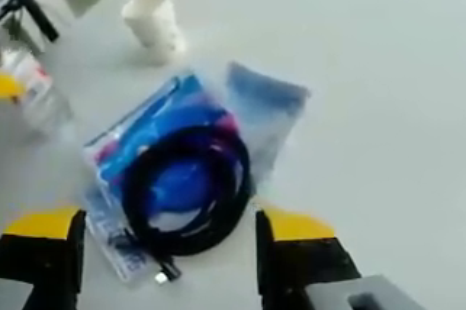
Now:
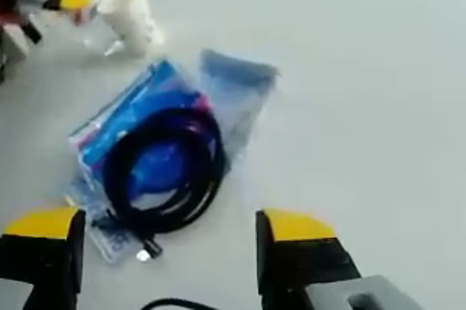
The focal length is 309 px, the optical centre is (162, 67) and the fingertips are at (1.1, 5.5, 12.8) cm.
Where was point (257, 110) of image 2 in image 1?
[286, 132]
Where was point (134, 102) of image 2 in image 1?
[156, 115]
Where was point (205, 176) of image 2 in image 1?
[229, 199]
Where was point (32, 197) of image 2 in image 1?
[43, 206]
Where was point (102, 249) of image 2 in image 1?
[117, 268]
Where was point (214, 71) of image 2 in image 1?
[241, 88]
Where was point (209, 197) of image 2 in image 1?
[232, 221]
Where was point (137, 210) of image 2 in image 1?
[156, 231]
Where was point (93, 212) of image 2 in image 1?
[109, 229]
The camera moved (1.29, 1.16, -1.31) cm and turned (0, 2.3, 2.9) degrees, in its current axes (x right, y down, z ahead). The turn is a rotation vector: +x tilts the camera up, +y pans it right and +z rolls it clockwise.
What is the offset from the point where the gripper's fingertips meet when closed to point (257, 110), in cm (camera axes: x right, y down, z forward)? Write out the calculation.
Match in image 1: (286, 132)
Lens distortion: too large to triangulate
Estimated depth ≈ 24.6 cm
Right of the camera ≈ 7.9 cm
Down from the camera ≈ 3.6 cm
Offset = (right, down, depth) − fingertips = (7.9, 3.6, 24.6) − (1.1, 5.5, 12.8) = (6.8, -1.9, 11.8) cm
Would closing now pinch that exact spot? no
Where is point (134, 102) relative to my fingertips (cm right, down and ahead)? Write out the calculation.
Match in image 1: (156, 115)
Lens distortion: small
With the camera's turn undone = (156, 115) rotated by (0, -2.3, -2.9) degrees = (146, 116)
Parallax in y = 116 − 102 = 14 px
Pixels from centre = 116 − 67 = 49 px
Depth = (focal length × move down − pixels from centre × move ahead) ÷ parallax = (309 × 1.16 − 49 × (-1.31)) ÷ 14 = (358.44 − (-64.19)) ÷ 14 = 422.63 ÷ 14 = 30.2 cm
Right of the camera = (x − centre x) × depth ÷ focal length = (134 − 162) × 30.2 ÷ 309 = -2.7 cm
Down from the camera = (y − centre y) × depth ÷ focal length = (102 − 67) × 30.2 ÷ 309 = 3.4 cm
Offset = (right, down, depth) − fingertips = (-2.7, 3.4, 30.2) − (1.1, 5.5, 12.8) = (-3.8, -2.1, 17.4) cm
Would closing now pinch that exact spot? no
